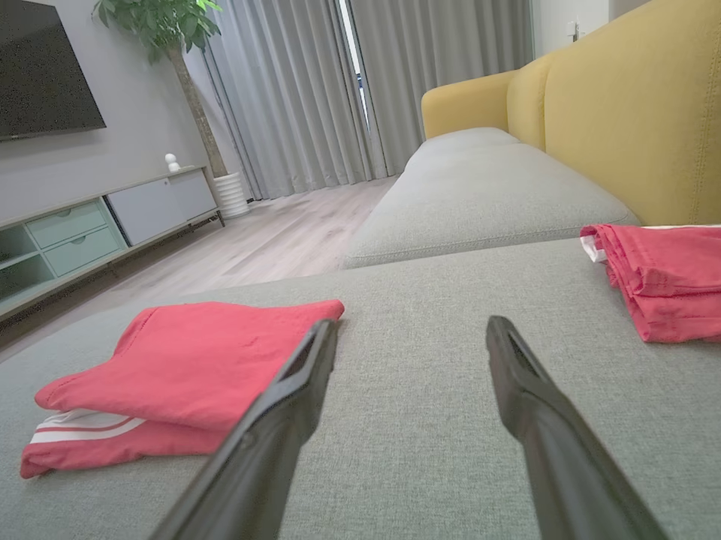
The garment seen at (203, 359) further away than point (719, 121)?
No
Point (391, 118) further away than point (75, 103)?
Yes
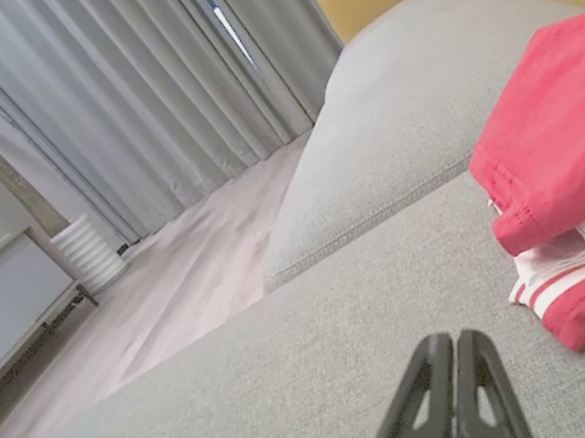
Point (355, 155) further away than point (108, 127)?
No
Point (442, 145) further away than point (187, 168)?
No
